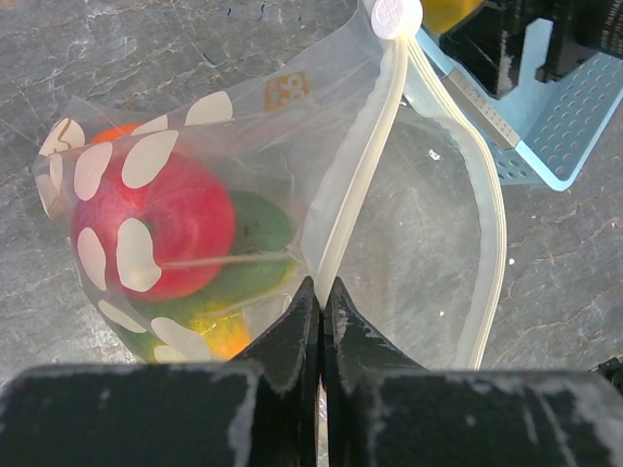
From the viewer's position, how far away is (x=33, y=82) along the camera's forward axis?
0.963 ft

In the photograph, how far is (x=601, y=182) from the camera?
1.539ft

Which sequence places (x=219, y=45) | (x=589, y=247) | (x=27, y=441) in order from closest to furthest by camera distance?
(x=27, y=441) < (x=219, y=45) < (x=589, y=247)

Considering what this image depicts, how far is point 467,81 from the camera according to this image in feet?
1.00

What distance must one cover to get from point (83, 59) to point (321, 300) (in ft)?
0.93

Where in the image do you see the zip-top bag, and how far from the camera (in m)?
[410,238], 0.389 m

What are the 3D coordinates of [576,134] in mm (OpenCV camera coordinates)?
(233, -87, 360)

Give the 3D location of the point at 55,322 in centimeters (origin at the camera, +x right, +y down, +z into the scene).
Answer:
(-17.7, 6.2, 30.0)

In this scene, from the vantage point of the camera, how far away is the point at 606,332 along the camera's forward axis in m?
0.47

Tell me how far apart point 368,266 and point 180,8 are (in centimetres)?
25.6

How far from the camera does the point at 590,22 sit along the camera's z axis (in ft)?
0.77

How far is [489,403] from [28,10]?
0.37m

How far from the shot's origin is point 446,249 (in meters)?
0.40

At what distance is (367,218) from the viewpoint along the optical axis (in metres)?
0.38

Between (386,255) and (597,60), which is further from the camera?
(597,60)

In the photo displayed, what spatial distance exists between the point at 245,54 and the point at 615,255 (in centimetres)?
46.4

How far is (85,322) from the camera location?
306mm

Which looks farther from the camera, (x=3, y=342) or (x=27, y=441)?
(x=3, y=342)
